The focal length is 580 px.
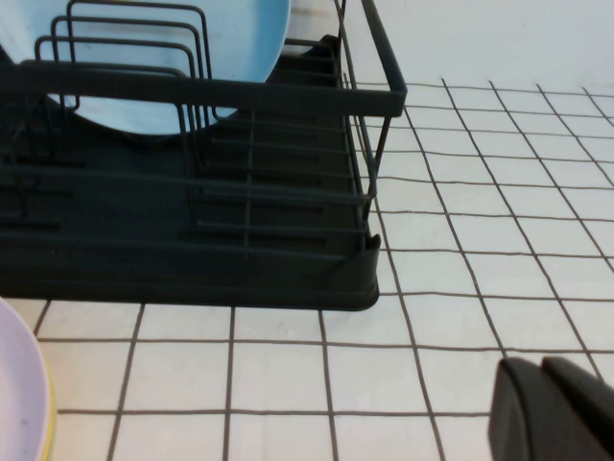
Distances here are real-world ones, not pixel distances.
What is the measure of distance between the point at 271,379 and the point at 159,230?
0.401 feet

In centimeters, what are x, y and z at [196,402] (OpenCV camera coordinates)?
(-5.3, 8.5, 29.9)

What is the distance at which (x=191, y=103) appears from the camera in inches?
9.94

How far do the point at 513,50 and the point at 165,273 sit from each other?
0.443 metres

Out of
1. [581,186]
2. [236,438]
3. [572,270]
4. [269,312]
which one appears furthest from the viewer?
[581,186]

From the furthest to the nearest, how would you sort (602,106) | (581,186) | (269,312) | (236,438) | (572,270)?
(602,106)
(581,186)
(572,270)
(269,312)
(236,438)

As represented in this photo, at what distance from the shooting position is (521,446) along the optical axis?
0.306 ft

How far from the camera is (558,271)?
41.1cm

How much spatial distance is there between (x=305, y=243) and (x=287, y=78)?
0.614 ft

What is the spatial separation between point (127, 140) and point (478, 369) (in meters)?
0.290

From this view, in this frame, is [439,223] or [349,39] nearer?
[439,223]

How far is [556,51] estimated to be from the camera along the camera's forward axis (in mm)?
603

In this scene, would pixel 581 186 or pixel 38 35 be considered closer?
pixel 38 35

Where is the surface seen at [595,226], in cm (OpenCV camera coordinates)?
(23.0, -0.9, 45.5)

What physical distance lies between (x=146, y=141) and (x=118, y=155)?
0.91 inches

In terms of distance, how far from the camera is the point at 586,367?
1.141ft

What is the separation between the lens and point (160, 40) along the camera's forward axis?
1.307ft

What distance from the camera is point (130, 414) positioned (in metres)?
0.290

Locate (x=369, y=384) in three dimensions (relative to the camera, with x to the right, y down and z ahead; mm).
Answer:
(39, 81, 320)

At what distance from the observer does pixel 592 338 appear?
36.6cm

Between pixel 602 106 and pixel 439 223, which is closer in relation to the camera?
pixel 439 223

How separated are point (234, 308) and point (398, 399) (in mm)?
109

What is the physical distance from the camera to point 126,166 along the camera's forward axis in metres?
0.413
